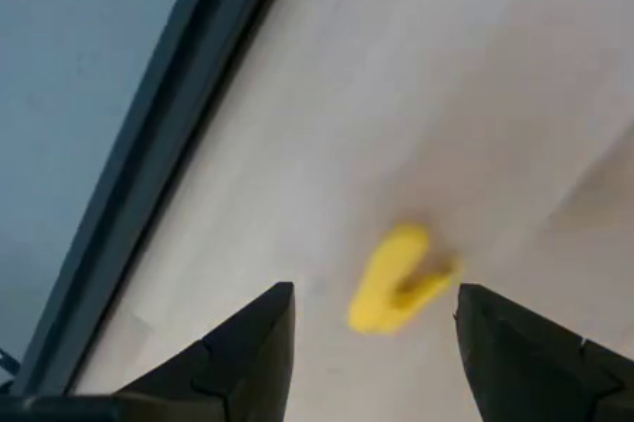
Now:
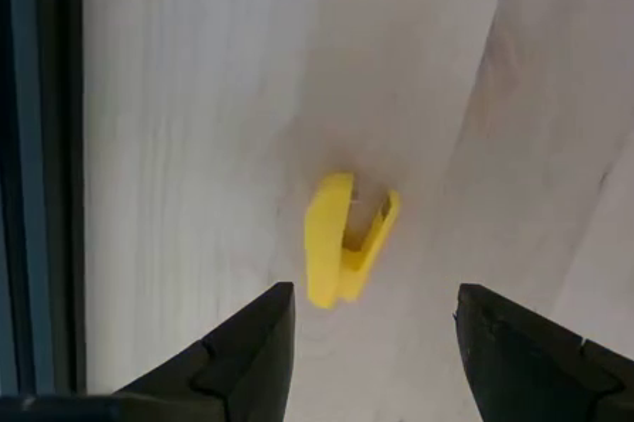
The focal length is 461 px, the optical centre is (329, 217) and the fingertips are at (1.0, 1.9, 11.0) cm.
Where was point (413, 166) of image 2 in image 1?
[484, 245]
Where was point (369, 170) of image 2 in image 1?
[446, 234]
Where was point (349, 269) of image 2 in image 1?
[393, 306]
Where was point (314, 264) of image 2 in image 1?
[363, 294]
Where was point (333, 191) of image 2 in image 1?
[408, 243]
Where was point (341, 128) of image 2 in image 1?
[435, 191]
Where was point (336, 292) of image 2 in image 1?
[377, 323]
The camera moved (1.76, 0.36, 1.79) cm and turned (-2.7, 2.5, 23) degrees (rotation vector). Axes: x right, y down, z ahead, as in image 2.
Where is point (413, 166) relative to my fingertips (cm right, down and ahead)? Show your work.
In image 1: (484, 245)
Lens distortion: small
Corrected for the turn = (484, 245) rotated by (2.7, -2.5, -23) degrees = (457, 166)
Parallax in x = 457 - 413 = 44 px
Pixels from centre = 457 - 329 = 128 px
Depth = (focal length · move right - pixels from centre · move ahead) / parallax = (461 · 1.76 - 128 · 1.79) / 44 = (811.36 - 229.12) / 44 = 582.24 / 44 = 13.2 cm
Right of the camera = (x - centre x) · depth / focal length = (413 - 329) · 13.2 / 461 = 2.4 cm
Down from the camera = (y - centre y) · depth / focal length = (166 - 217) · 13.2 / 461 = -1.5 cm
Offset = (right, down, depth) - fingertips = (2.4, -1.5, 13.2) - (1.0, 1.9, 11.0) = (1.4, -3.4, 2.2) cm
Between the fingers? no
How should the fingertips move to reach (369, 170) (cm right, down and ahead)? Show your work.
In image 1: (446, 234)
Lens distortion: small
Corrected for the turn = (446, 234) rotated by (2.7, -2.5, -23) degrees = (419, 170)
Parallax in x = 419 - 369 = 50 px
Pixels from centre = 419 - 329 = 90 px
Depth = (focal length · move right - pixels from centre · move ahead) / parallax = (461 · 1.76 - 90 · 1.79) / 50 = (811.36 - 161.1) / 50 = 650.26 / 50 = 13.0 cm
Right of the camera = (x - centre x) · depth / focal length = (369 - 329) · 13.0 / 461 = 1.1 cm
Down from the camera = (y - centre y) · depth / focal length = (170 - 217) · 13.0 / 461 = -1.3 cm
Offset = (right, down, depth) - fingertips = (1.1, -1.3, 13.0) - (1.0, 1.9, 11.0) = (0.1, -3.2, 2.0) cm
Between the fingers? no
